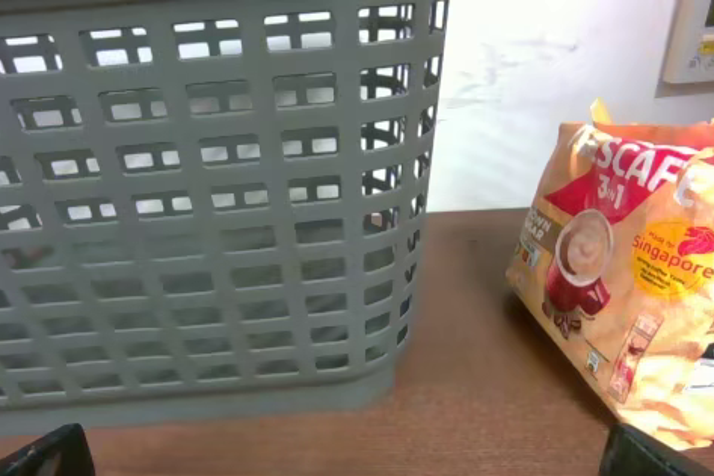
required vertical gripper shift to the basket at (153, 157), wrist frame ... Up 2.6 centimeters.
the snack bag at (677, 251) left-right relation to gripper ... Right.
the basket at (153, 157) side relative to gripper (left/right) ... Left.
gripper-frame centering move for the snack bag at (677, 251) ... Right 16.8 centimeters and down 2.5 centimeters.
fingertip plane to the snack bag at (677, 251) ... 16.4 centimeters.
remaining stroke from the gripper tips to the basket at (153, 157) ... 14.7 centimeters.
